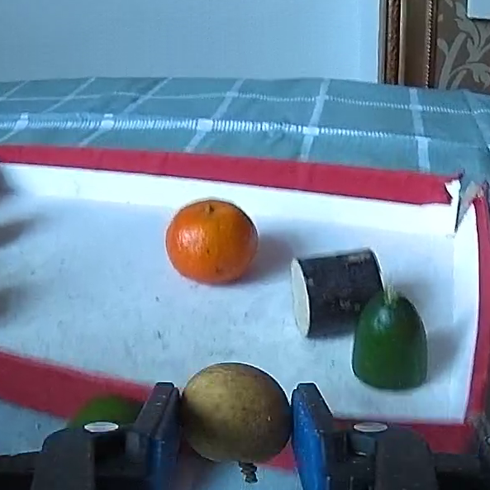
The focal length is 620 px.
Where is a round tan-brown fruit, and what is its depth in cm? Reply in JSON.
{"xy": [237, 411], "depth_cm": 13.2}
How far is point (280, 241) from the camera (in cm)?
32.9
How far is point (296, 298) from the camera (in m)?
0.27
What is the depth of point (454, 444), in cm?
17.0
